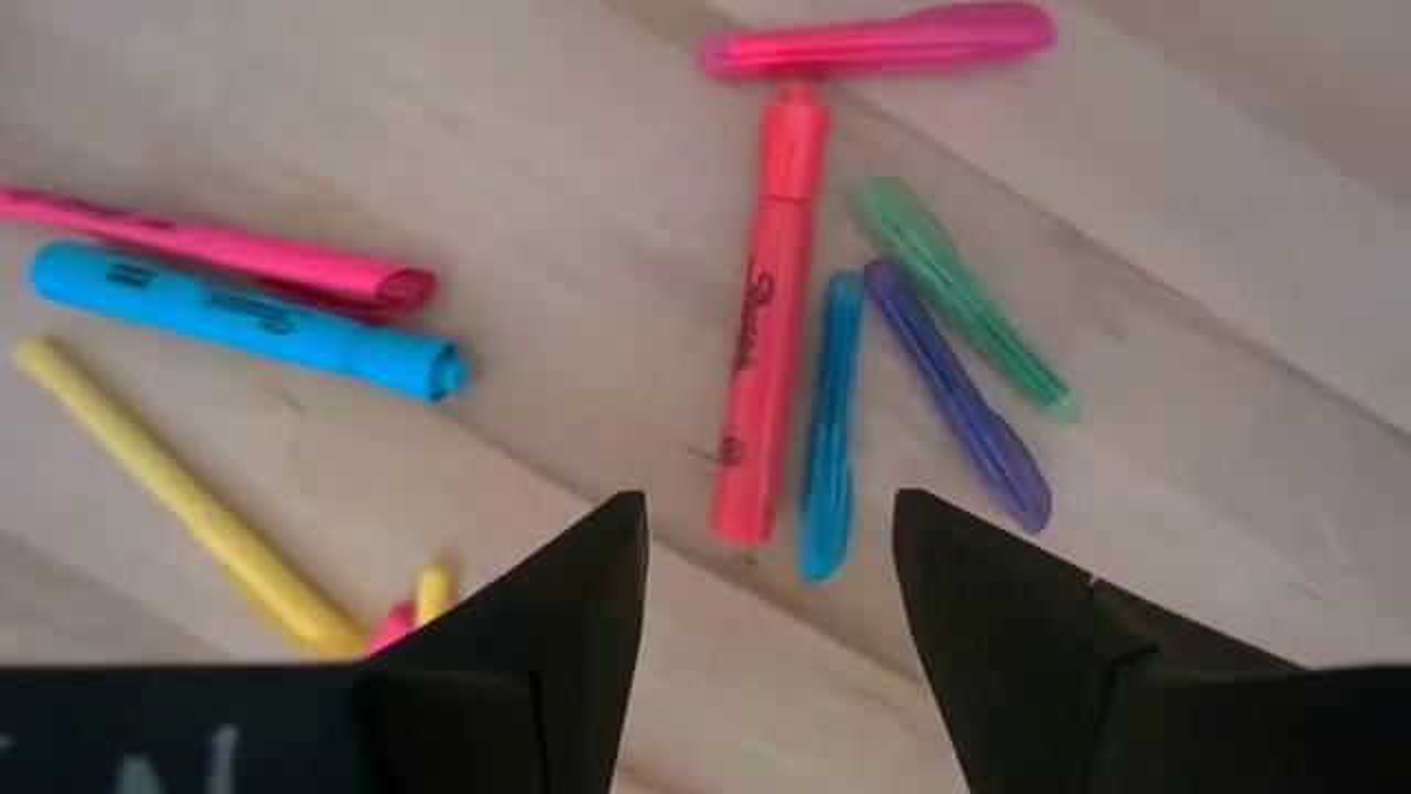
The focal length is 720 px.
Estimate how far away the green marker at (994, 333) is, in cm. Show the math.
Real span ≈ 9.0 cm
Opposite edges: (860, 181), (1072, 420)
Span in pixels = √((1072 - 860)² + (420 - 181)²) = 319 px
Depth = focal length × real span / span in pixels = 720 × 9.0 / 319 = 20.3 cm
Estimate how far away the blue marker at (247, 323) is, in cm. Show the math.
Real span ≈ 1.7 cm
Opposite edges: (241, 349), (257, 291)
Span in pixels = √((257 - 241)² + (349 - 291)²) = 60 px
Depth = focal length × real span / span in pixels = 720 × 1.7 / 60 = 20.4 cm
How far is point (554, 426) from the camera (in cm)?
21.3
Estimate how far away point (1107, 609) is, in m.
0.07
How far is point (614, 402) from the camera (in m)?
0.21
